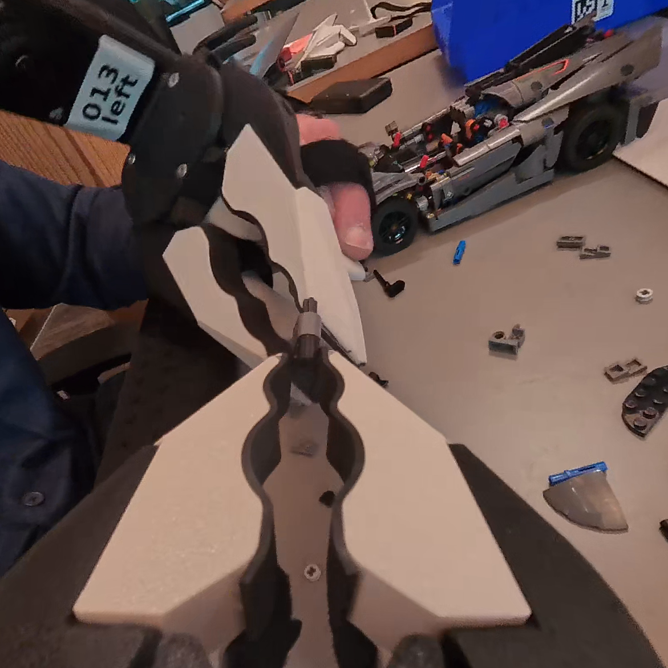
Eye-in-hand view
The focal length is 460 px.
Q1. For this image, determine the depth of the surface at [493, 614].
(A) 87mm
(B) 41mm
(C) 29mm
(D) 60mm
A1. D

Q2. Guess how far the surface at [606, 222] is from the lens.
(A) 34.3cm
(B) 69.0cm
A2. A

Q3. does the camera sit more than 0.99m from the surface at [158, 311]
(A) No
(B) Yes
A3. A

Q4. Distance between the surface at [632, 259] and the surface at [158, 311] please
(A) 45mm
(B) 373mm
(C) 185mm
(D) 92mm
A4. B

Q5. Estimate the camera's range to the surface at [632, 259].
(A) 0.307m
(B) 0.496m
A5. A

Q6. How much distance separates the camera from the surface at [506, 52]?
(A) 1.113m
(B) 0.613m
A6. B

